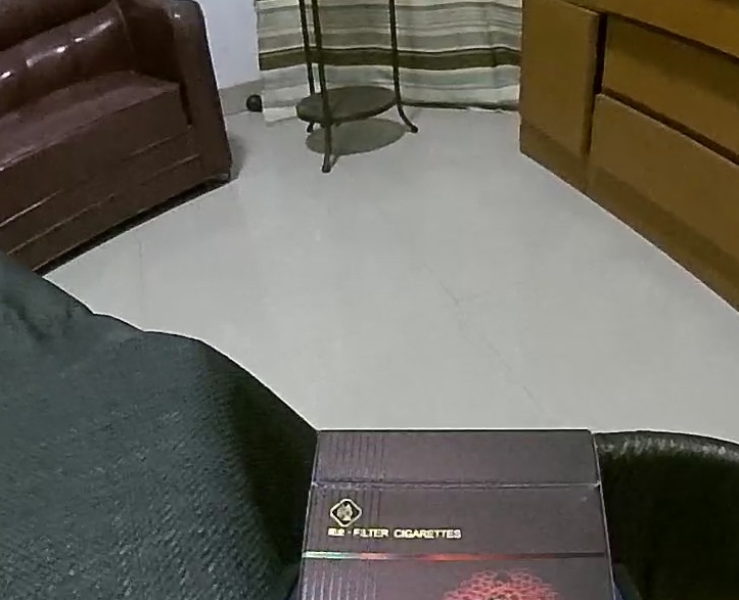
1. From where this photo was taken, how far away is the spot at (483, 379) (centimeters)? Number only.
101.1
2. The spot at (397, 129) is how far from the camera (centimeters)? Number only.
183.5
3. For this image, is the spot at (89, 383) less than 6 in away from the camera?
Nope.
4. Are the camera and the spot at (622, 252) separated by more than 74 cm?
Yep.
